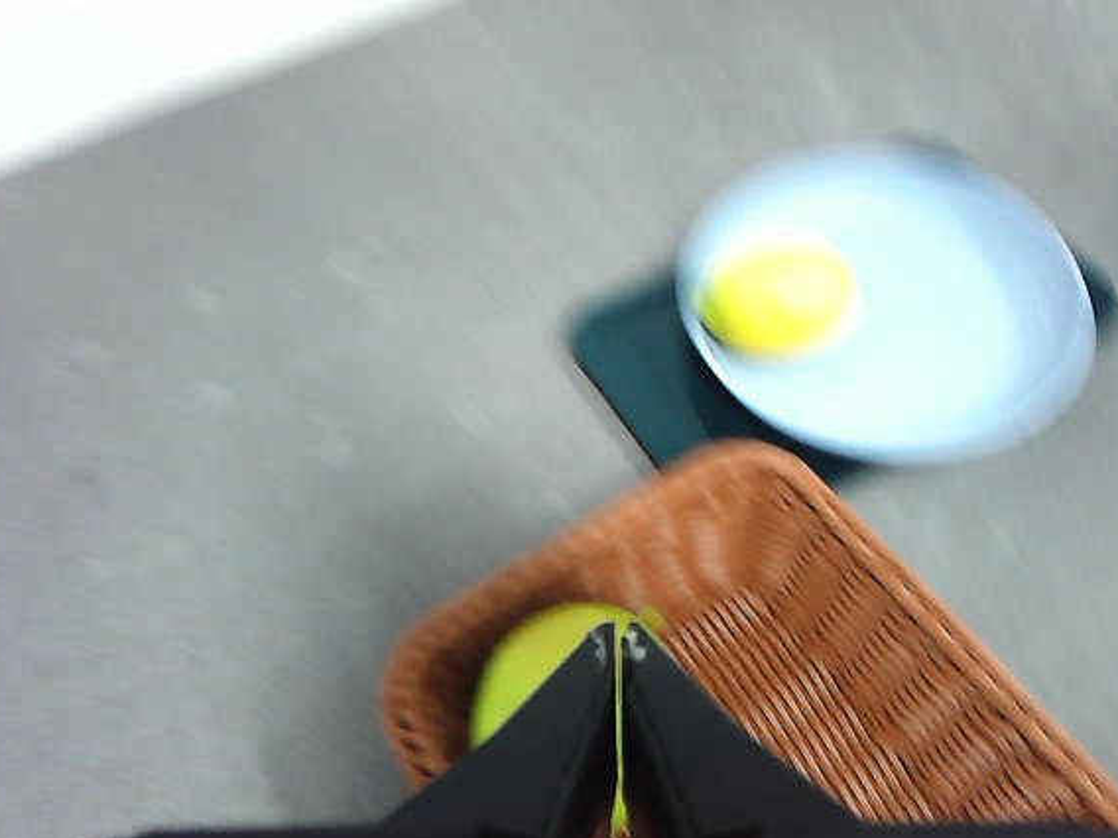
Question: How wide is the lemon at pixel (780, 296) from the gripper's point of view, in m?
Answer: roughly 0.057 meters

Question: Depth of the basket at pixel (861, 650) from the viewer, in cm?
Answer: Estimated at 36.0 centimeters.

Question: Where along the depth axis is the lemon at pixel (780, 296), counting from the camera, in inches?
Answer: 17.3 inches or so.

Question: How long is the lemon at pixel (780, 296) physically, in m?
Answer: Best guess, 0.081 meters.

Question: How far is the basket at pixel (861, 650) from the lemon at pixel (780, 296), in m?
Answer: Roughly 0.179 meters in a straight line.

